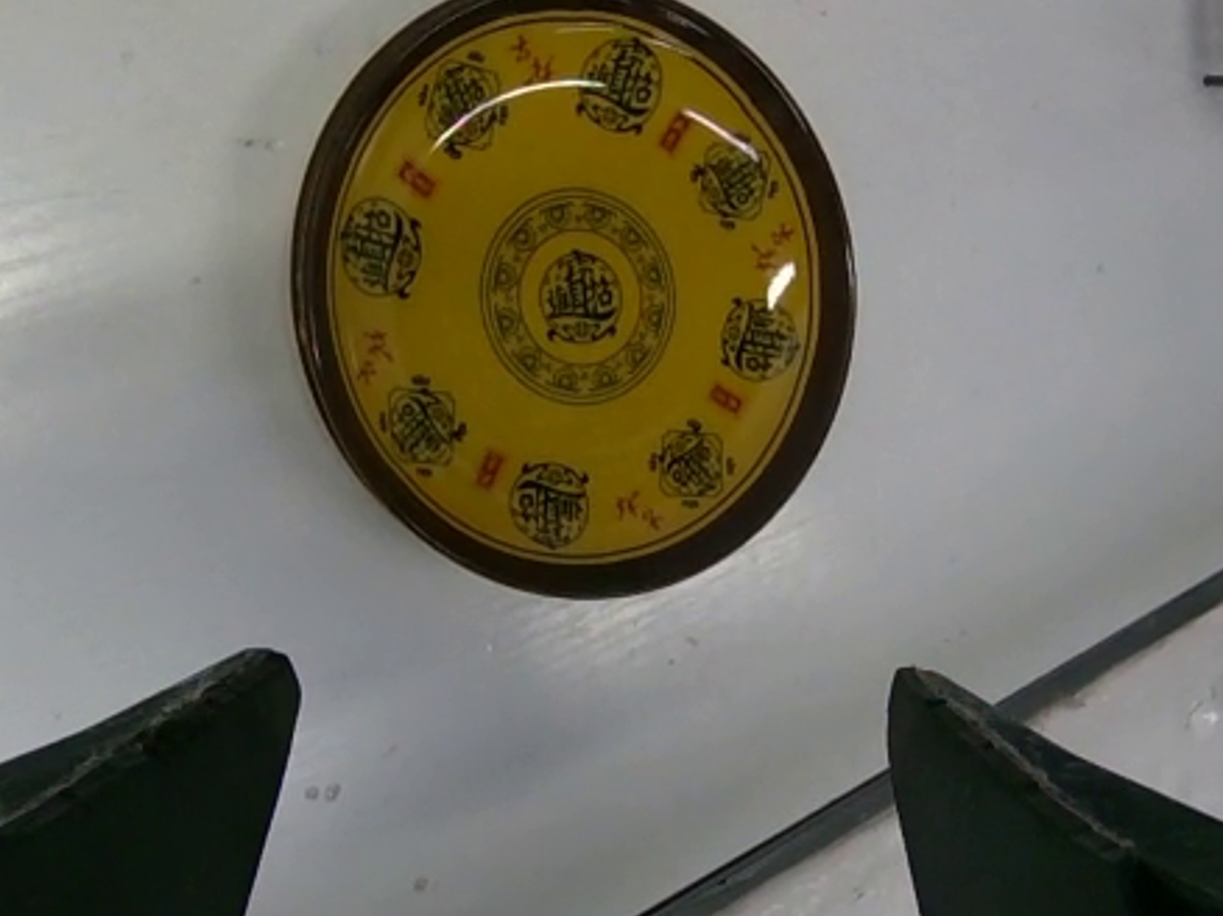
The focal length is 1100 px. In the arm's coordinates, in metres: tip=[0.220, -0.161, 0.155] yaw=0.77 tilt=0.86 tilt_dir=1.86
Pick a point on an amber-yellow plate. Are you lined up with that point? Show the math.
Amber-yellow plate: pixel (576, 247)
Going straight down, the gripper lands at: (336, 557)
Offset right in the image ≈ 0.060 m
Offset up in the image ≈ 0.078 m
Image right, in the arm's axes = (cos(yaw), sin(yaw)) = (cos(0.77), sin(0.77)) = (0.718, 0.696)
Image up, in the arm's axes = (-sin(yaw), cos(yaw)) = (-0.696, 0.718)
Move = offset right × image right + offset up × image up = 0.060 × (0.718, 0.696) + 0.078 × (-0.696, 0.718) = (-0.011, 0.098) m
Target = tip + move = (0.220, -0.161) + (-0.011, 0.098) = (0.209, -0.063) m
Distance to move = √((-0.011)² + 0.098²) = 0.099 m
Lined up (within 0.02 m)? 0.099 ≥ 0.02, so no
